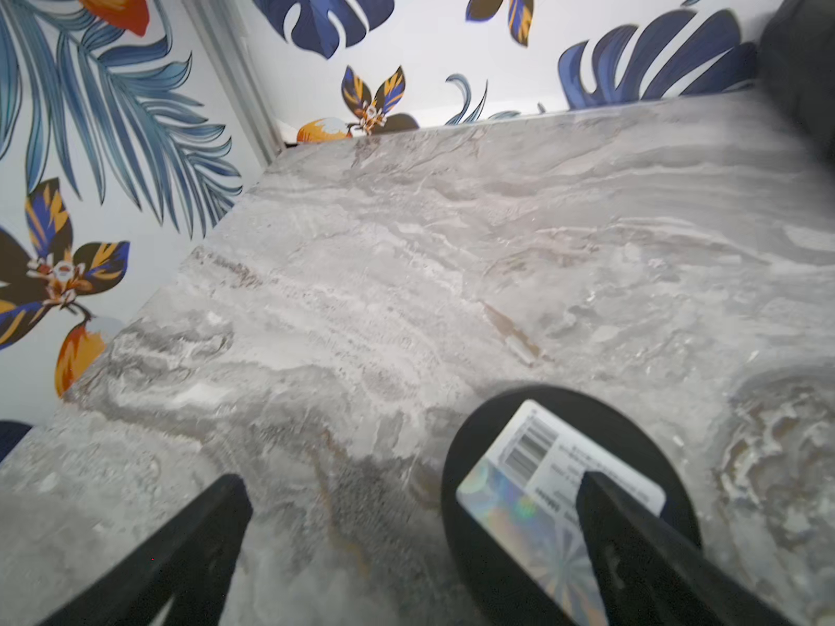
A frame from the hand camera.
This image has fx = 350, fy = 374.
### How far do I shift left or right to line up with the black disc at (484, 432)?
Right 1.1 in

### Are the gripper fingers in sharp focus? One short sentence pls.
No, the gripper fingers look blurry.

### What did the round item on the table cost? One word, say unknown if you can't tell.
Unknown

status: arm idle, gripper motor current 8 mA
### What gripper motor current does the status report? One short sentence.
The status reports a gripper motor current of 8 mA.

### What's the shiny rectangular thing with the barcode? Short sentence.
It looks like a sticker or label with a holographic part.

